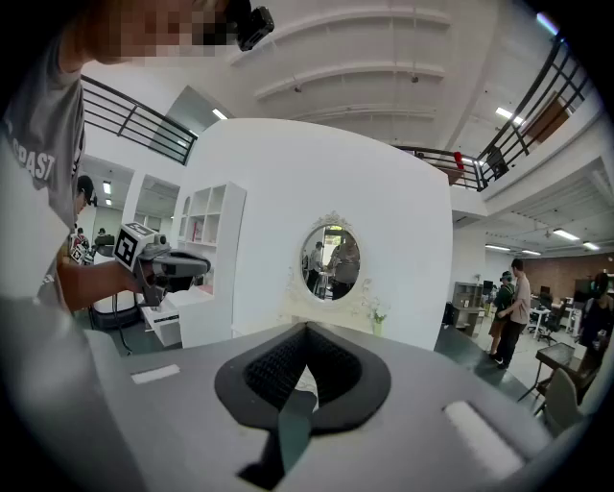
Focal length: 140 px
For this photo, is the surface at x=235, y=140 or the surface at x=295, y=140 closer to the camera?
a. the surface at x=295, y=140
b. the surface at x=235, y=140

a

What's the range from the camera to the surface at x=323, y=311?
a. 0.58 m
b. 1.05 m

b

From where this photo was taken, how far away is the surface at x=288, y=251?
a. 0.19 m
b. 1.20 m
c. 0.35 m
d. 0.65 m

b

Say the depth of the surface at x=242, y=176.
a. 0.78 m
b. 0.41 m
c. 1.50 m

c

